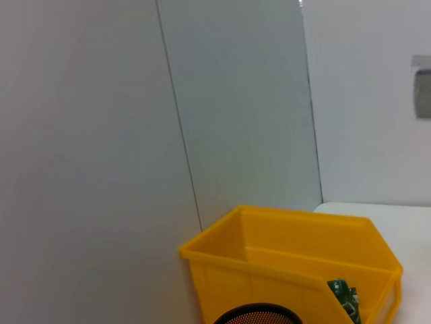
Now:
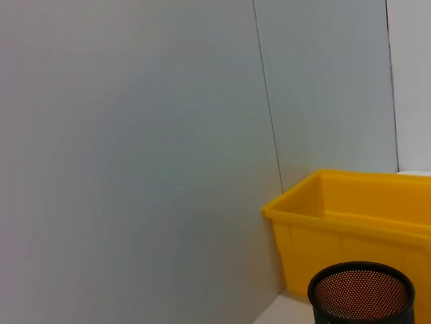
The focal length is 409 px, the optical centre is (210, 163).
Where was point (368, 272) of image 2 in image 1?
[268, 313]
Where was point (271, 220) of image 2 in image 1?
[187, 260]
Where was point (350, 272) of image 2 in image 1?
[252, 313]
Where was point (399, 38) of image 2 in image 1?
[318, 80]
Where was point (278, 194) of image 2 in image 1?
[197, 232]
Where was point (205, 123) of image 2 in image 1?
[116, 168]
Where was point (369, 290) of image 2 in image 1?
out of view
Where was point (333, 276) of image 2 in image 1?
[236, 318]
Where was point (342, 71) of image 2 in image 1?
[262, 112]
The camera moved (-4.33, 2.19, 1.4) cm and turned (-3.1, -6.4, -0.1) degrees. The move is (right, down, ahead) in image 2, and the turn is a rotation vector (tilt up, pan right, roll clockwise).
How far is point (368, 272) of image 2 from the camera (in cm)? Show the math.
In image 1: (268, 313)
Lens distortion: small
With the camera's turn undone = (268, 313) rotated by (3.1, 6.4, 0.1) degrees = (314, 291)
Disparity in x = 314 - 368 = -54 px
Pixels from centre = 314 - 210 = 104 px
Depth = (focal length * move right - pixels from centre * move ahead) / disparity = (409 * (-4.33) - 104 * 1.4) / (-54) = (-1770.97 - 145.6) / (-54) = -1916.57 / (-54) = 35.5 cm
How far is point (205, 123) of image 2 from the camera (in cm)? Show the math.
In image 1: (116, 168)
Lens distortion: small
With the camera's turn undone = (116, 168) rotated by (3.1, 6.4, 0.1) degrees = (163, 146)
Disparity in x = 163 - 205 = -42 px
Pixels from centre = 163 - 210 = -47 px
Depth = (focal length * move right - pixels from centre * move ahead) / disparity = (409 * (-4.33) - (-47) * 1.4) / (-42) = (-1770.97 - (-65.8)) / (-42) = -1705.17 / (-42) = 40.6 cm
